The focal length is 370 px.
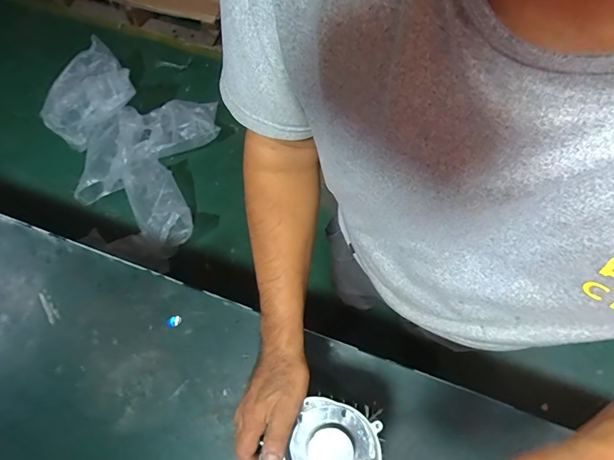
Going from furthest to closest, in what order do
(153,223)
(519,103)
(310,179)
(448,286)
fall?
(153,223), (310,179), (448,286), (519,103)

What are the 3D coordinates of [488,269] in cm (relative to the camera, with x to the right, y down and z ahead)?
(13.0, 2.8, 26.8)

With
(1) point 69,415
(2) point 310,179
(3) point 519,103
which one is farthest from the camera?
(1) point 69,415

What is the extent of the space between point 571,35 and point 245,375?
0.65 metres

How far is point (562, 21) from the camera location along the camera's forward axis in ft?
0.46

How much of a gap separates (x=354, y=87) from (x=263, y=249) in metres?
0.24

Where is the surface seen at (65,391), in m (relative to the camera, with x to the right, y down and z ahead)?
(-0.429, 0.288, 0.664)

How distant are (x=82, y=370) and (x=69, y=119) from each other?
1.46 m

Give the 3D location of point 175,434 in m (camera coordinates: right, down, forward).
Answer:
(-0.220, 0.342, 0.626)

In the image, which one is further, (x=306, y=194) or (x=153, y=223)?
(x=153, y=223)

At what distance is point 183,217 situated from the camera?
1499mm

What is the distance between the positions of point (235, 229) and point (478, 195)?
1.44m

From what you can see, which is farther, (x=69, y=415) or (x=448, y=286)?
(x=69, y=415)

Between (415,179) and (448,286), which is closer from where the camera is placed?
(415,179)

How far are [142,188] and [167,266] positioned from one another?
18.00 inches

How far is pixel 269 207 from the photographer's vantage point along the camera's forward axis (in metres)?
0.40

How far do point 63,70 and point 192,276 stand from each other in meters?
1.31

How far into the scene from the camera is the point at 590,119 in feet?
0.48

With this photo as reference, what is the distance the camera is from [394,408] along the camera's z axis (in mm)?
621

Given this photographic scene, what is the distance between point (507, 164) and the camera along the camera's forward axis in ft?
0.58

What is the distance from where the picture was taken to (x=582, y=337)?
0.28 metres

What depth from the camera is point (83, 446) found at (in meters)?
0.63

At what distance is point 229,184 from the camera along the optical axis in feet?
5.47
